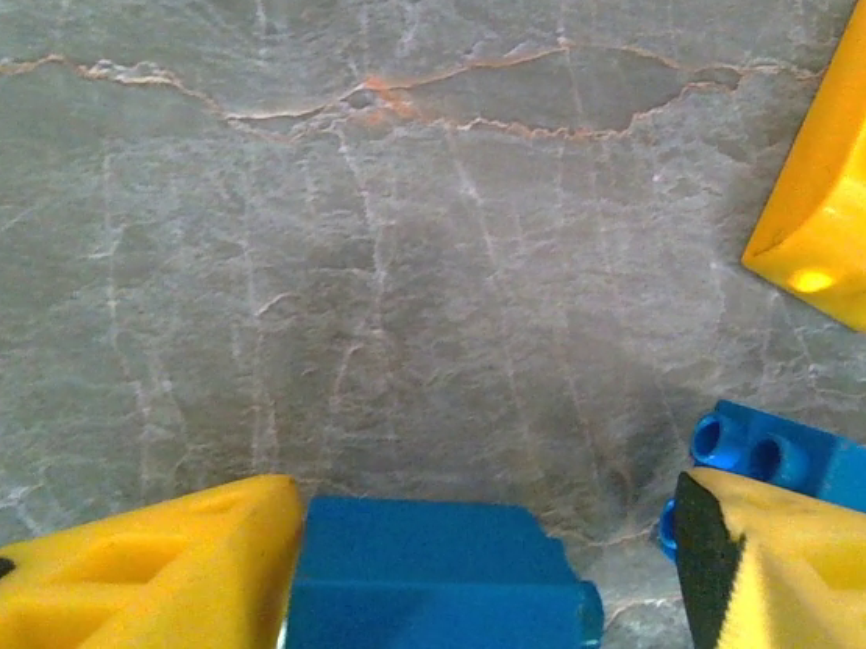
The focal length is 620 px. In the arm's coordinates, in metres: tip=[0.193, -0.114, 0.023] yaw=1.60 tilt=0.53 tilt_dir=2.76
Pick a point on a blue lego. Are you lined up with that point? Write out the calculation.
Blue lego: at (393, 574)
Spot straight below the gripper: (482, 503)
Offset right in the image ≈ -0.014 m
Offset up in the image ≈ -0.004 m
Image right, in the arm's axes = (cos(yaw), sin(yaw)) = (cos(1.60), sin(1.60)) = (-0.029, 1.000)
Image up, in the arm's axes = (-sin(yaw), cos(yaw)) = (-1.000, -0.029)
Move = offset right * image right + offset up * image up = -0.014 * (-0.029, 1.000) + (-0.004) * (-1.000, -0.029) = (0.004, -0.014) m
New position = tip + move = (0.193, -0.114) + (0.004, -0.014) = (0.197, -0.128) m
Distance to move = sqrt(0.004^2 + (-0.014)^2) = 0.015 m
Lined up (within 0.02 m)? 0.015 < 0.02, so yes
